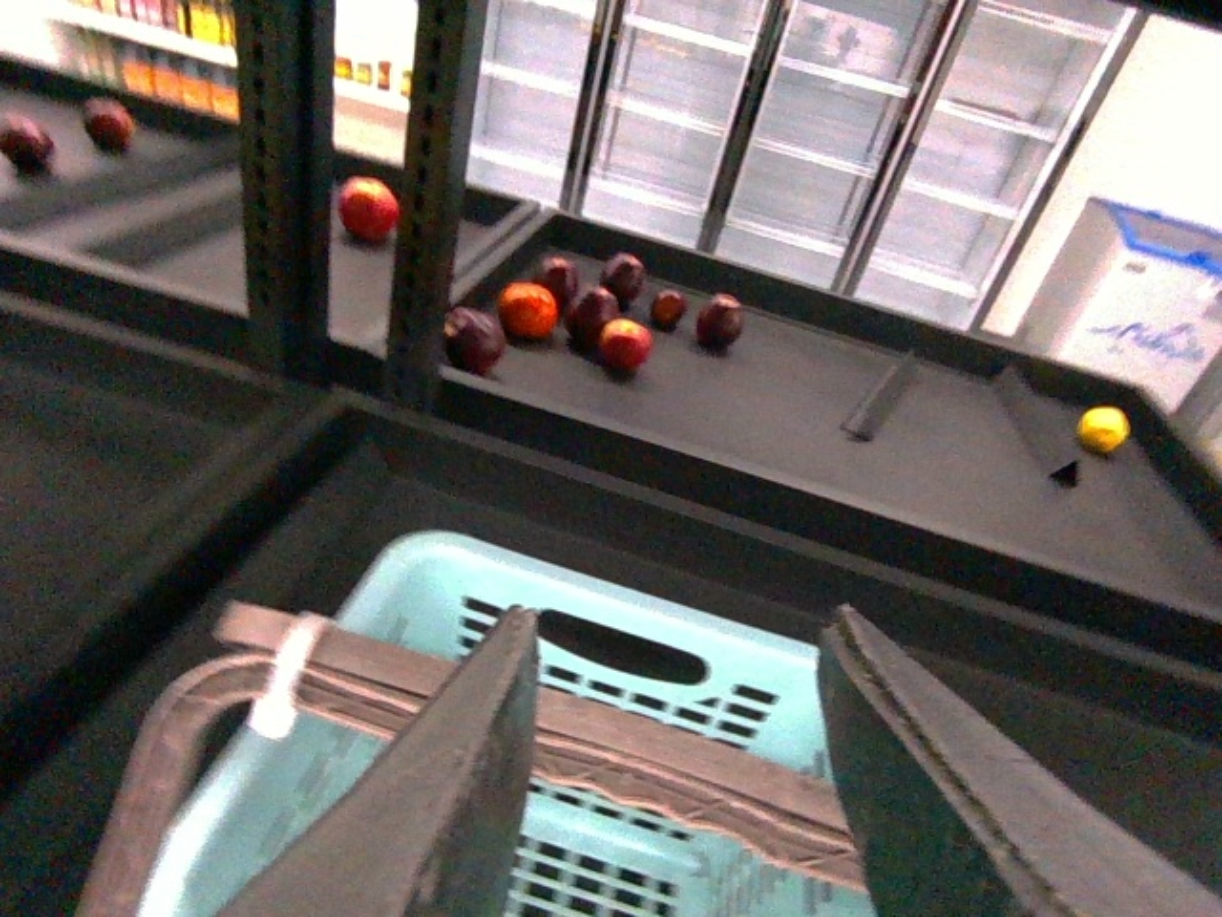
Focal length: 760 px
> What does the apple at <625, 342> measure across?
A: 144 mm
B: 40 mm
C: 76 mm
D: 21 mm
C
